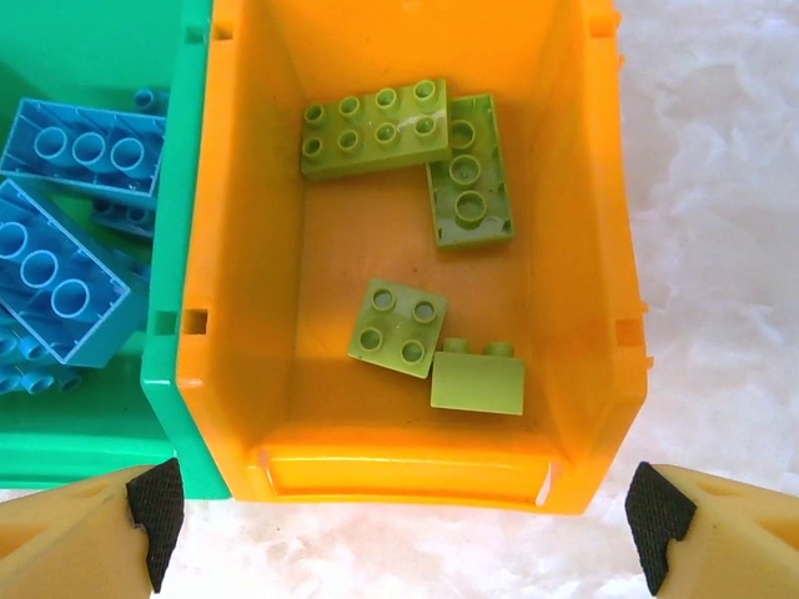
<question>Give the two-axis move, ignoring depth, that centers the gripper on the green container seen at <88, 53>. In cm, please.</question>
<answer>12.1 cm left, 7.8 cm up</answer>
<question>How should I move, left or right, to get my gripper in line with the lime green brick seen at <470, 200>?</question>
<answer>right</answer>
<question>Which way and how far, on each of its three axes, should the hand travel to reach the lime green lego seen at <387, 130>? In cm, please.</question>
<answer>0.5 cm left, 5.0 cm up, 14.0 cm forward</answer>
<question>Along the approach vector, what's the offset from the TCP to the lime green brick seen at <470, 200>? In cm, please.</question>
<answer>13.1 cm</answer>
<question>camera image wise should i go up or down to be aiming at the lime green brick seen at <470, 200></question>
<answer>up</answer>
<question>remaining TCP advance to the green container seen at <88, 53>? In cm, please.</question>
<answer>14.4 cm</answer>
